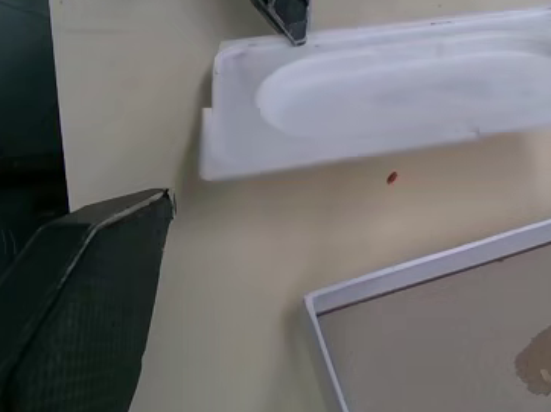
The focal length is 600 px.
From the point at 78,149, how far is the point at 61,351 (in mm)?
193

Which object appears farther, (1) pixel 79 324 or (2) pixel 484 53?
(2) pixel 484 53

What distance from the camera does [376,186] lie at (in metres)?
0.250

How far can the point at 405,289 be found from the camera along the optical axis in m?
0.218

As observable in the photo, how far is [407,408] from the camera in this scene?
198mm

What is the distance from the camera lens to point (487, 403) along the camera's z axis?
20.1cm

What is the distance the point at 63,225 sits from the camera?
7.8 cm

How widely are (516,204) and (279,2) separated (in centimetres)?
13.2

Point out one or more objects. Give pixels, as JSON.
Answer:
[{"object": "insert", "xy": [434, 90]}]

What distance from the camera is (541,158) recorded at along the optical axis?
0.260 metres

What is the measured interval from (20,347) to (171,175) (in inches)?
7.19

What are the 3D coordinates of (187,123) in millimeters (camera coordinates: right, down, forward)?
(-35, -34, 253)

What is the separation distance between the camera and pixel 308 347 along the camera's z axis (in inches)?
8.42

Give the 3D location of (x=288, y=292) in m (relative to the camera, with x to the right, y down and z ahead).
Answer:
(0.005, 0.032, 0.225)

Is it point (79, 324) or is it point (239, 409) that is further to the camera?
point (239, 409)

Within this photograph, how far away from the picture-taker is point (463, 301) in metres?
0.217

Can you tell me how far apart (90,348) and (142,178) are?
0.171 metres
